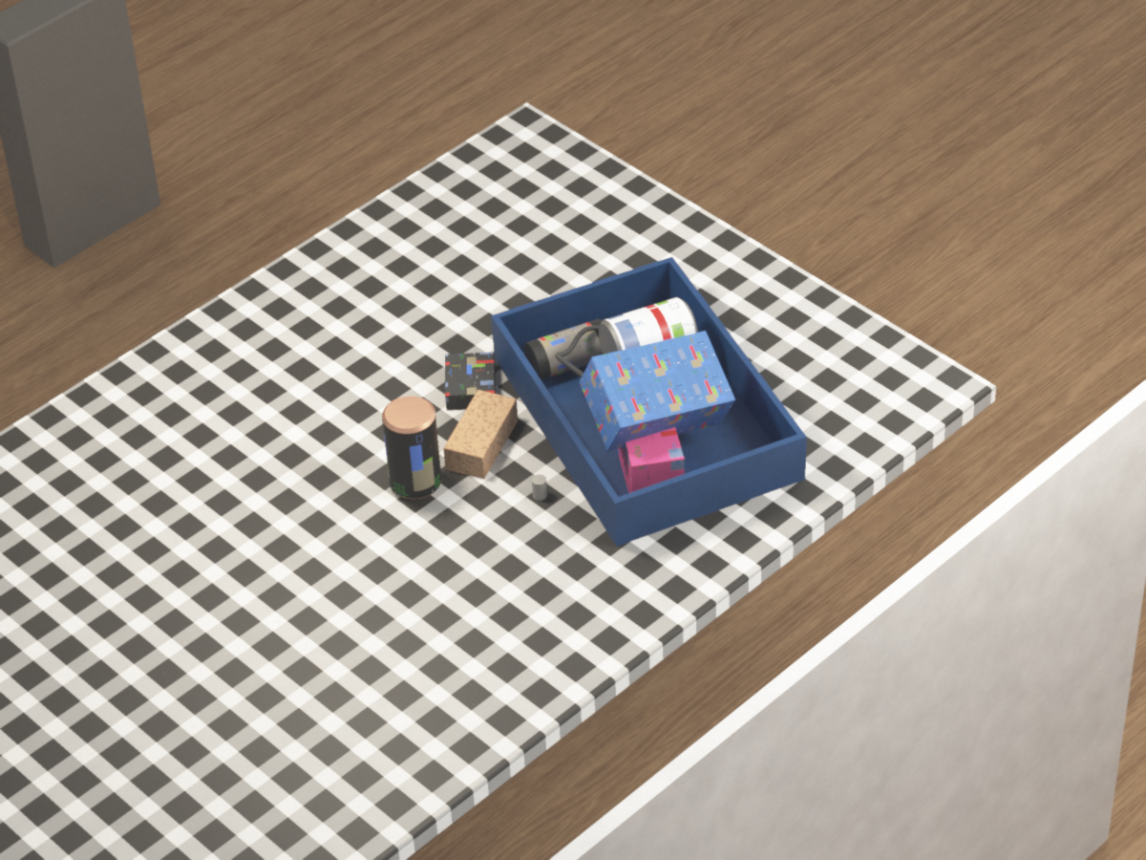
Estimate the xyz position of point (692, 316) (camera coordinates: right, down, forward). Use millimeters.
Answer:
(152, -144, 3724)

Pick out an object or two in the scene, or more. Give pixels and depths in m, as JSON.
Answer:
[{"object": "can", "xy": [412, 447], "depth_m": 3.587}, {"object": "box", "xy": [480, 434], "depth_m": 3.679}]

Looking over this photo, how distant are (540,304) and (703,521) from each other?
1.281ft

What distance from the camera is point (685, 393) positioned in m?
3.60

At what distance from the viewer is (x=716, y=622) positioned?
445.8cm

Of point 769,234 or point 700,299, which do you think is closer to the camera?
point 700,299

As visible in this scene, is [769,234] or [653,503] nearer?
[653,503]

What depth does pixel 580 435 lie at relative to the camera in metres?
3.72

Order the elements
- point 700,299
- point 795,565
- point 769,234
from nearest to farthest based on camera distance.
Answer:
1. point 700,299
2. point 795,565
3. point 769,234

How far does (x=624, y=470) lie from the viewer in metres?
3.66

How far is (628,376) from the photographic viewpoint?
3.59m

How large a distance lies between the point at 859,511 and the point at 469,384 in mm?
1052

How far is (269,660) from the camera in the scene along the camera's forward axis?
346.9 cm

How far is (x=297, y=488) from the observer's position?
367.6cm

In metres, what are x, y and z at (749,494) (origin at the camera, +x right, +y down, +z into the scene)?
(0.218, 0.080, 3.627)

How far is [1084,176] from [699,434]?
5.628 ft

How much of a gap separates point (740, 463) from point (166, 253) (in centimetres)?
183.2

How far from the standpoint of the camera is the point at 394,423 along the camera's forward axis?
357.7 cm
